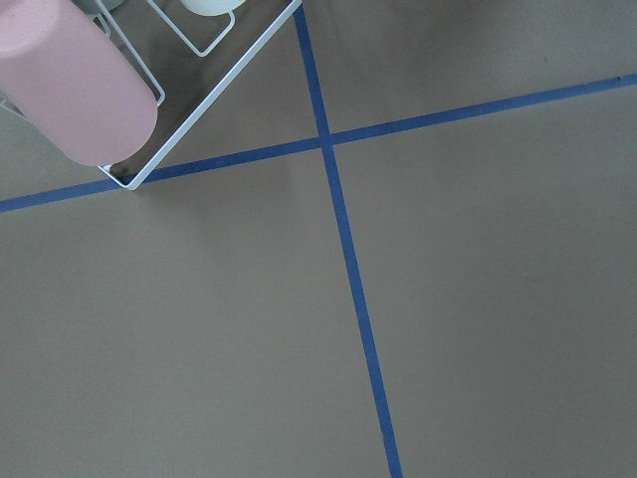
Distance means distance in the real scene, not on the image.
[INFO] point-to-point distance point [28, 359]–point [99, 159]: 7.5 in.
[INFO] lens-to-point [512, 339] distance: 15.4 in.
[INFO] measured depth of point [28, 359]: 15.1 in.
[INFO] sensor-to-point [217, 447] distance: 15.0 in.
